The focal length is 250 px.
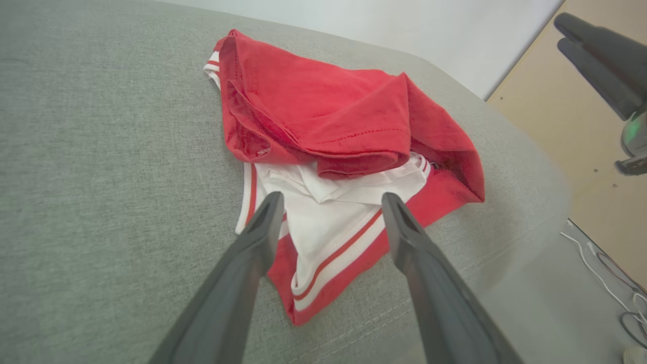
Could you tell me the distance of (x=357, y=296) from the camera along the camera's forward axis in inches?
5.84

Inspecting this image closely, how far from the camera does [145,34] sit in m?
0.219

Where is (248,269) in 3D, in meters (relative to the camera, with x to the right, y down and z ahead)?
(-0.023, 0.023, 0.074)

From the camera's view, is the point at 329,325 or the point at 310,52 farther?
the point at 310,52

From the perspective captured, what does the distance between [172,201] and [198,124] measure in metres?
0.066

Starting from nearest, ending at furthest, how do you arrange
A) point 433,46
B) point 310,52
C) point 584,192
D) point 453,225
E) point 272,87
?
point 272,87, point 453,225, point 310,52, point 433,46, point 584,192

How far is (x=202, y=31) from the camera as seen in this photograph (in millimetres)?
264

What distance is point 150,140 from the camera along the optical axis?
0.493 feet

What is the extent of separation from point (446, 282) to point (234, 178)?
0.135 m

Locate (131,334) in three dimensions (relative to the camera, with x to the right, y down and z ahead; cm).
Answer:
(-8.2, 6.1, 10.0)

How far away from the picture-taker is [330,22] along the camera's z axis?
24.74 inches

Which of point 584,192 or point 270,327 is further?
point 584,192

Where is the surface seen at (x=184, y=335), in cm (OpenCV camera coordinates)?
(-3.2, 3.3, 5.5)

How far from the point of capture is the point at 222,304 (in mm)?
63

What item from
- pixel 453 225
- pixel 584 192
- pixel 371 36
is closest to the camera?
pixel 453 225

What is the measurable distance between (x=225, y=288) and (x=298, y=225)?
78 mm

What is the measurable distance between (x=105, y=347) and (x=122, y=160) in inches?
3.77

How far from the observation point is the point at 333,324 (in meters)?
0.135

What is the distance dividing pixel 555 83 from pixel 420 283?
4.729ft

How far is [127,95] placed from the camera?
163 mm

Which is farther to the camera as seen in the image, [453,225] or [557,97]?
[557,97]

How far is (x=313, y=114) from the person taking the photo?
0.592 ft

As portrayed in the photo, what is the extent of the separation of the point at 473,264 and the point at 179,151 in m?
0.243
